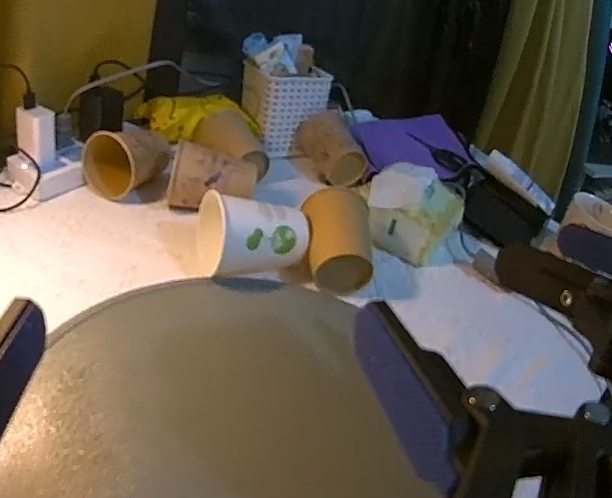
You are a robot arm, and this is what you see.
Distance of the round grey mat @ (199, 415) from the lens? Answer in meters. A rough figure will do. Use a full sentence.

The round grey mat @ (199, 415) sits 0.26 m from the camera.

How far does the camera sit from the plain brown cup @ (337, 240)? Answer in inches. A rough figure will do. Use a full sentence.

The plain brown cup @ (337, 240) lies at roughly 14 in from the camera.

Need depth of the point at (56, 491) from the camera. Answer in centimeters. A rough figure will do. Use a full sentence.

The depth of the point at (56, 491) is 18 cm.

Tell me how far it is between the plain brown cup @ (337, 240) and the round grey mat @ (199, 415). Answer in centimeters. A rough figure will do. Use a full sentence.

The segment joining the plain brown cup @ (337, 240) and the round grey mat @ (199, 415) has a length of 18 cm.

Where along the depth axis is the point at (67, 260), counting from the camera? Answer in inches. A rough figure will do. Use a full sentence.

Measured from the camera, the point at (67, 260) is 13 in away.

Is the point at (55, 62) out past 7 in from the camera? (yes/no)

Yes.

